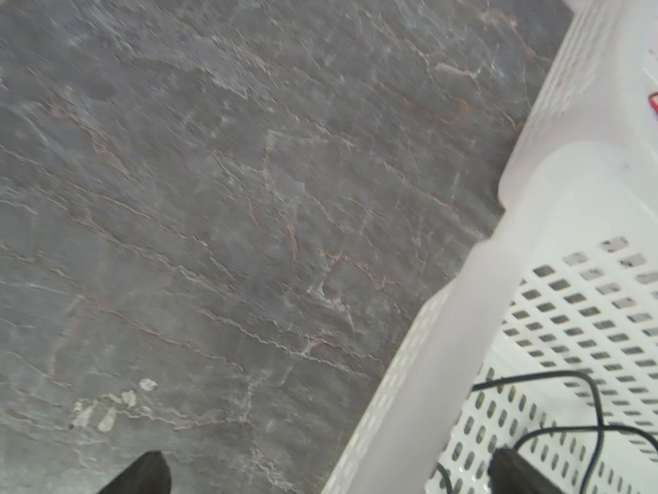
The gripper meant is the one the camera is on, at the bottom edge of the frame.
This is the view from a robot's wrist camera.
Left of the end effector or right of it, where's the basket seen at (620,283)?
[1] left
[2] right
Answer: 2
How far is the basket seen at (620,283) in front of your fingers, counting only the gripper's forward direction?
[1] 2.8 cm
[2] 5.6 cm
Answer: 2
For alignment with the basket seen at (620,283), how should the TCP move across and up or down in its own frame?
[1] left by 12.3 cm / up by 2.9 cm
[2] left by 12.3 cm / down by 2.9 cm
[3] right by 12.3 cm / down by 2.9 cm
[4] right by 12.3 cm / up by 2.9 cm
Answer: 4
